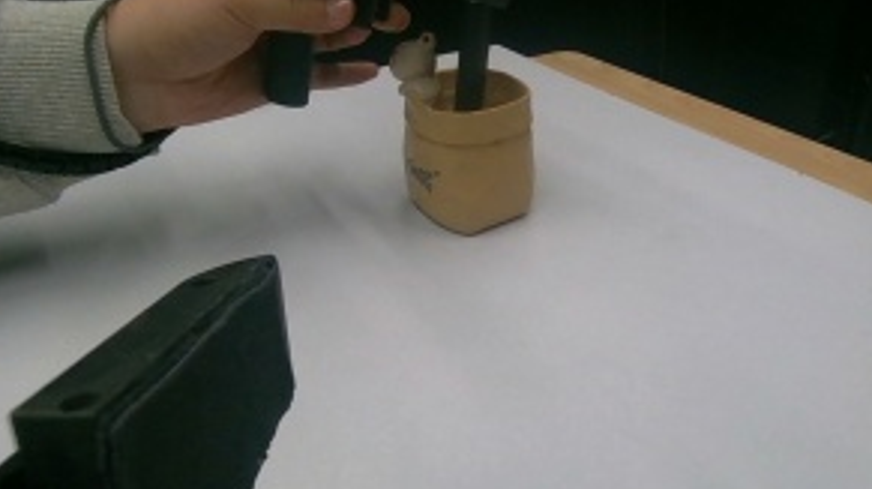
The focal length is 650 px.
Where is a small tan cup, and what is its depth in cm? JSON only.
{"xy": [465, 148], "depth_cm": 35.6}
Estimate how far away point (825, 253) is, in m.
0.37
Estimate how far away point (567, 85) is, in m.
0.61
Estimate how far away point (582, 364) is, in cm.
29.3
